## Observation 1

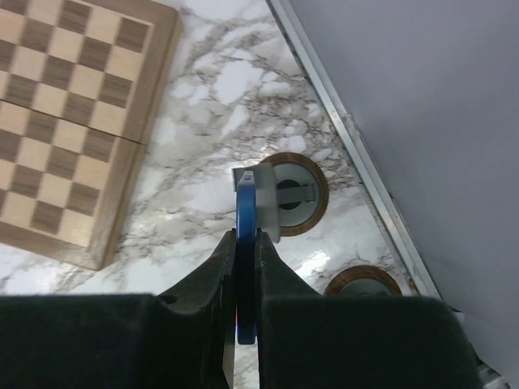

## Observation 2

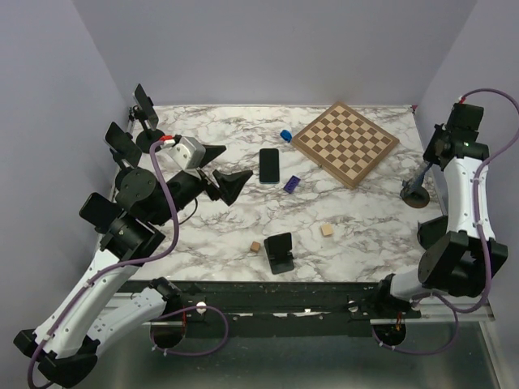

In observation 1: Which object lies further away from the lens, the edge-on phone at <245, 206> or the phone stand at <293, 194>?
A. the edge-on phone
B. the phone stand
B.
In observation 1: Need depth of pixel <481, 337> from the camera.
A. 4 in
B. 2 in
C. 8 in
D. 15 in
D.
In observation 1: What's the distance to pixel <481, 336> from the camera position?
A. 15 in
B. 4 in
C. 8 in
A.
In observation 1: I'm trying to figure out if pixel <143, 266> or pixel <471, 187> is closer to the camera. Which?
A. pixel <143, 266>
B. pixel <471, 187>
B.
